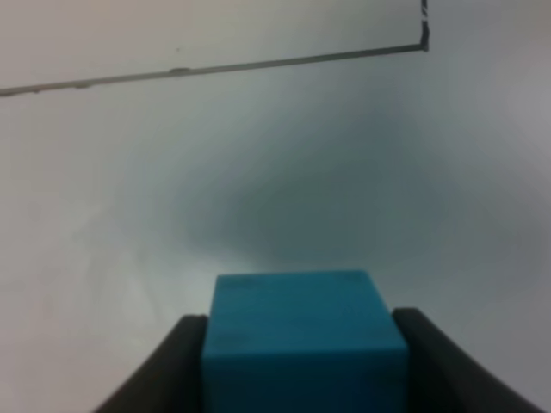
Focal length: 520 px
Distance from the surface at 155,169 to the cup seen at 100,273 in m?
no cup in this image
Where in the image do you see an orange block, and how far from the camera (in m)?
can't see any orange block
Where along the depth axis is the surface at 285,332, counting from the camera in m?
0.109
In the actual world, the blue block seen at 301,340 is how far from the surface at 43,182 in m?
0.149
